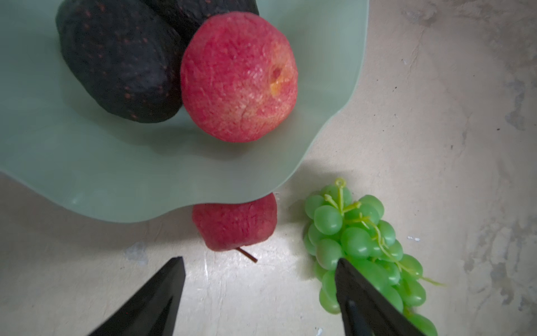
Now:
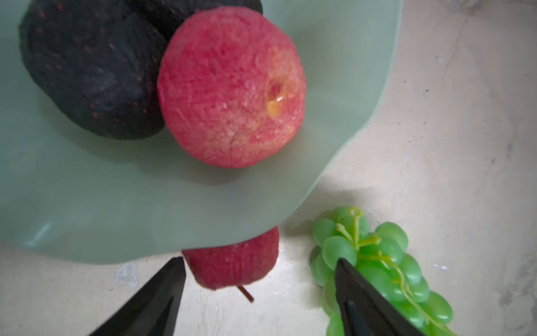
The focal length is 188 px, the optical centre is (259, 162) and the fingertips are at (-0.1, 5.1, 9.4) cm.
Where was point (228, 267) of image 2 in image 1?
[237, 225]
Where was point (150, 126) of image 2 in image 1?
[169, 109]
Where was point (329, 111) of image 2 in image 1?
[315, 97]
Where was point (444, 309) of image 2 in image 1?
[415, 267]
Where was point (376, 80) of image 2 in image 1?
[351, 73]
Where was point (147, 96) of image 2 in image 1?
[170, 82]
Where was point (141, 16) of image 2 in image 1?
[162, 18]
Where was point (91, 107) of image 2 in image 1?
[125, 88]
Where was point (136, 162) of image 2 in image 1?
[154, 143]
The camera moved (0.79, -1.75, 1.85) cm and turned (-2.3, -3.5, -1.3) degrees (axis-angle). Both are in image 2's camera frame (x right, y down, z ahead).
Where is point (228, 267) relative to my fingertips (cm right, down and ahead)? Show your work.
In image 1: (237, 225)
Lens distortion: small
Corrected for the turn = (237, 225) rotated by (2.3, 3.5, 1.3) degrees = (247, 216)
Parallax in y = 216 - 267 = -51 px
Pixels from centre = 216 - 162 = 54 px
Depth = (focal length × move down - pixels from centre × move ahead) / parallax = (188 × (-1.75) - 54 × 1.85) / (-51) = (-329 - 99.9) / (-51) = -428.9 / (-51) = 8.4 cm
Right of the camera ≈ -1.4 cm
Down from the camera ≈ 4.4 cm
Offset = (right, down, depth) - fingertips = (-1.4, 4.4, 8.4) - (-0.1, 5.1, 9.4) = (-1.3, -0.7, -1.0) cm
Between the fingers? maybe
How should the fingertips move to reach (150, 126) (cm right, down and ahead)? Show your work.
In image 1: (169, 109)
Lens distortion: small
Corrected for the turn = (169, 109) rotated by (2.3, 3.5, 1.3) degrees = (183, 100)
Parallax in x = 183 - 150 = 33 px
Pixels from centre = 183 - 259 = -76 px
Depth = (focal length × move right - pixels from centre × move ahead) / parallax = (188 × 0.79 - (-76) × 1.85) / 33 = (148.52 - (-140.6)) / 33 = 289.12 / 33 = 8.8 cm
Right of the camera = (x - centre x) × depth / focal length = (150 - 259) × 8.8 / 188 = -5.1 cm
Down from the camera = (y - centre y) × depth / focal length = (126 - 162) × 8.8 / 188 = -1.7 cm
Offset = (right, down, depth) - fingertips = (-5.1, -1.7, 8.8) - (-0.1, 5.1, 9.4) = (-5.0, -6.8, -0.6) cm
Between the fingers? no
